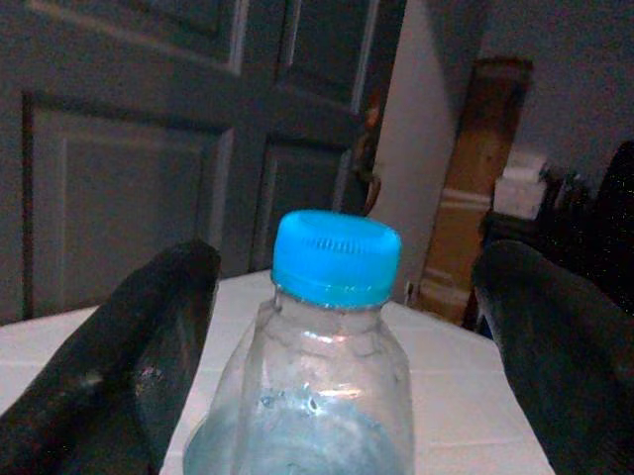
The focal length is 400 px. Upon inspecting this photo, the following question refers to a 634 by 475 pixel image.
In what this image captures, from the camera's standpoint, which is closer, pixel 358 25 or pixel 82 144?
pixel 82 144

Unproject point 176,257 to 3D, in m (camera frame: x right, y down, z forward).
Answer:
(-0.029, 0.005, 0.083)

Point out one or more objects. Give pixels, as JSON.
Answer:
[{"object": "bottle", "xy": [332, 397]}]

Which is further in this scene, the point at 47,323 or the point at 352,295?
the point at 47,323

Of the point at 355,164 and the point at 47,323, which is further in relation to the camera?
the point at 355,164

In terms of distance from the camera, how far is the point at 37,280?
0.428 metres

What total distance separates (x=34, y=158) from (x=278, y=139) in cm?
35.0

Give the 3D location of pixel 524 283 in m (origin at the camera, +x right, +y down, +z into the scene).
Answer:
(0.042, 0.010, 0.080)

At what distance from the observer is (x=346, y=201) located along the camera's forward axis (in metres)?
0.854

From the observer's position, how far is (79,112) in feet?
1.385

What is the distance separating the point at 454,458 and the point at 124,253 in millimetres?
421

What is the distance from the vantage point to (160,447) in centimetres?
7.0

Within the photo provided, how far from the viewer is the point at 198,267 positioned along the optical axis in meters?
0.084

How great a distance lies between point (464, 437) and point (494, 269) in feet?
1.072

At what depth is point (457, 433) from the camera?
358 mm

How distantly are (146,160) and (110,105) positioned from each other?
7.5 centimetres

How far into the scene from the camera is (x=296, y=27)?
24.65 inches

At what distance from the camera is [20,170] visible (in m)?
0.394
